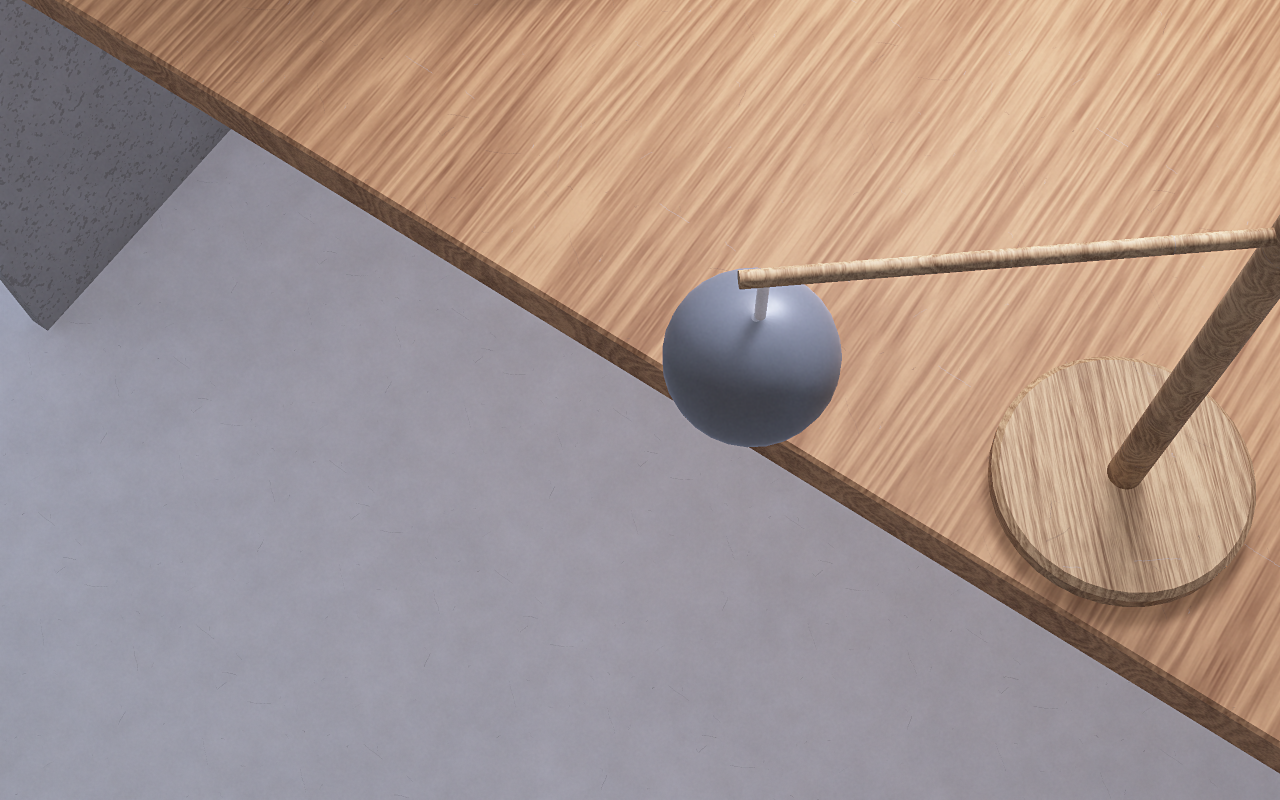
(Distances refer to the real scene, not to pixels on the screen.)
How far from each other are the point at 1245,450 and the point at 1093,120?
0.183 meters

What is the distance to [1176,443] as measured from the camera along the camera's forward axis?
71.2 centimetres

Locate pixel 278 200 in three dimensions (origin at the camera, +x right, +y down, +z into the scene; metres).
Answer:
(-0.372, -0.205, 1.684)

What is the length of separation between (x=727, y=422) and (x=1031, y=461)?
222 mm

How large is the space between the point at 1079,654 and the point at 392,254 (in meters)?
0.770

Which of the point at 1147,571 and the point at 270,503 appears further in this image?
the point at 270,503

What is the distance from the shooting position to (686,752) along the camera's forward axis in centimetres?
145.3

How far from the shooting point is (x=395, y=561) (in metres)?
1.527

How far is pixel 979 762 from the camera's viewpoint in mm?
1446

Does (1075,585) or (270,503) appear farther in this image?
(270,503)

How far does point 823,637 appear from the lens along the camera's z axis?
1493 mm

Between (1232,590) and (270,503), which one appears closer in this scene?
(1232,590)

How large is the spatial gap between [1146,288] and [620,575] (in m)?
0.829

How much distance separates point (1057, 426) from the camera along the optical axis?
71.6 centimetres

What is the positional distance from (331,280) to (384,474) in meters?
0.219

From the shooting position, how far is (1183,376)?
23.86 inches

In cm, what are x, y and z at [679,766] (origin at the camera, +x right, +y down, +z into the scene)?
(3.5, 32.4, 144.8)

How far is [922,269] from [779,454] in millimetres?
247

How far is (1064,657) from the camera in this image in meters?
1.482

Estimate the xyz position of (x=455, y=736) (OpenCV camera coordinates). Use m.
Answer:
(-0.165, 0.300, 1.461)

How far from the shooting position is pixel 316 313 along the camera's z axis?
64.23 inches
